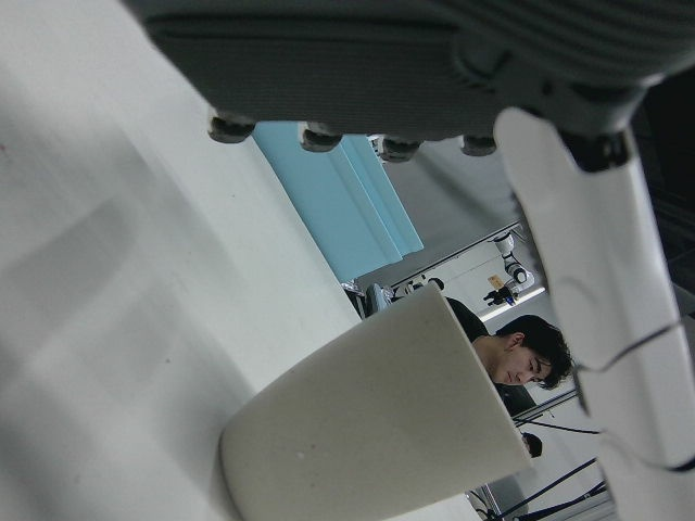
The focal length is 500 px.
> Pick the nearer of the point at (258, 307) and the point at (546, 265).
[a] the point at (546, 265)
[b] the point at (258, 307)
a
> What is the distance between the camera and the point at (154, 123)?
[a] 0.312m
[b] 0.448m
[c] 0.217m
a
> how far away is the point at (493, 103) from the camera in this shot
[a] 0.084m
[b] 0.238m
[c] 0.401m
[d] 0.141m
a
> Find the distance between the point at (106, 315) and the camera.
[a] 0.176m
[b] 0.086m
[c] 0.360m
[d] 0.042m
a
> Measure the point at (258, 307) to the point at (106, 315), straight line.
[a] 0.152m
[b] 1.230m
[c] 0.305m
[d] 0.612m
a
